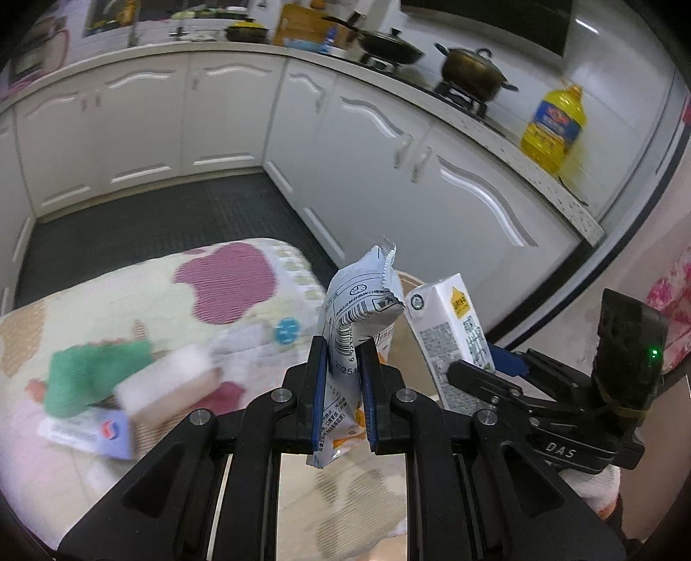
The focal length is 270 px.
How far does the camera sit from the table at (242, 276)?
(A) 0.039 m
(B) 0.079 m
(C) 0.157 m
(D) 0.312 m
(D)
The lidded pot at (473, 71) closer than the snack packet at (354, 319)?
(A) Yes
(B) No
(B)
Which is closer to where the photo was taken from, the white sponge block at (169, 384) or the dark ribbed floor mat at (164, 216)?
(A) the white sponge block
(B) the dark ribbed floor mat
(A)
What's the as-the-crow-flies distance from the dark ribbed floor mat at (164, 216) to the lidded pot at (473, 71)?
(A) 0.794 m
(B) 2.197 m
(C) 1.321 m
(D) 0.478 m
(C)
